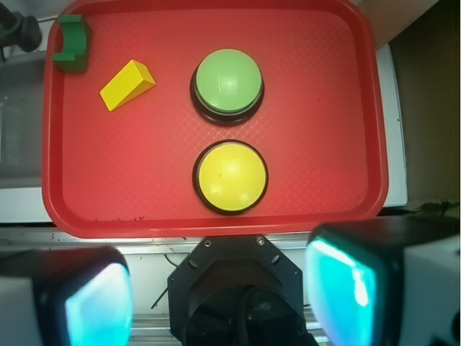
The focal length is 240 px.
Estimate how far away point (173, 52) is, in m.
0.29
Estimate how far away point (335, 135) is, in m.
0.30
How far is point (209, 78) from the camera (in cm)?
25.2
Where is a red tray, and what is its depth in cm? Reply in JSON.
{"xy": [215, 215], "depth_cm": 28.6}
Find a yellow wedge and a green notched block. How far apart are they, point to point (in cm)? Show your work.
Yellow wedge: at (128, 85), depth ≈ 27.8 cm
Green notched block: at (73, 45), depth ≈ 28.3 cm
Gap in the image plane ≈ 9.6 cm
Depth gap = 28.3 - 27.8 = 0.5 cm
Total distance = √(gap in the image plane² + depth gap²) = √(9.6² + 0.5²) = 9.6 cm
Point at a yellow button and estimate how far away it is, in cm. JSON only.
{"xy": [231, 177], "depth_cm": 25.1}
